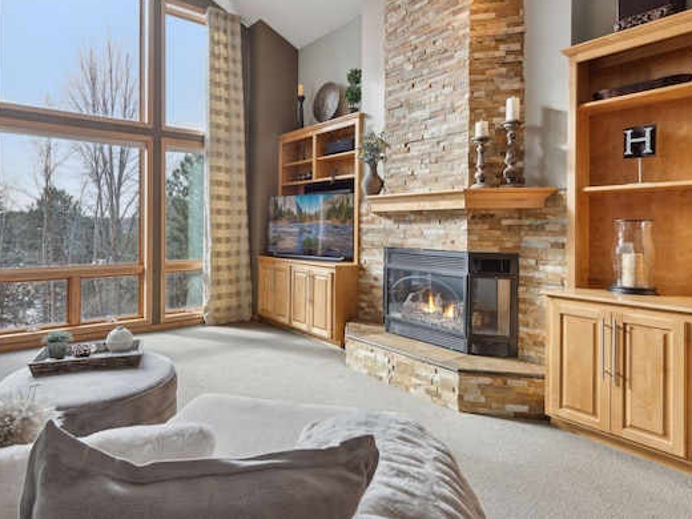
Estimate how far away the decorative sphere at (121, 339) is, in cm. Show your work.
Edges: (105, 340), (134, 340)
Real size ≈ 16.4 cm
Size in the image = 134 − 105 = 29 px
Focal length ≈ 440 px
Distance from the camera = focal length × real size ÷ size in the image = 440 × 16.4 ÷ 29 = 248.8 cm
